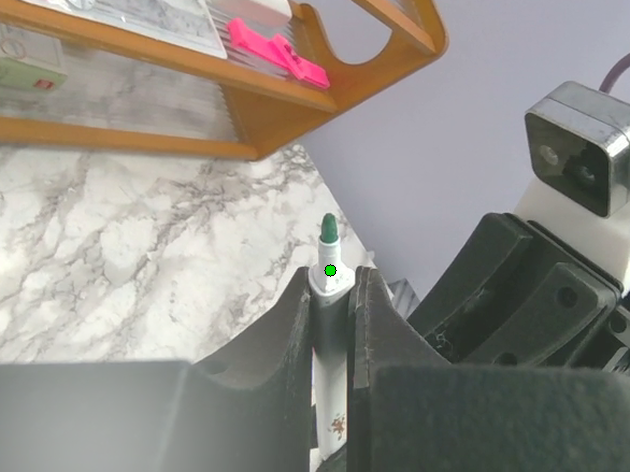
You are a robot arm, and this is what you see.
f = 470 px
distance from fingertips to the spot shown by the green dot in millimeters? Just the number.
30
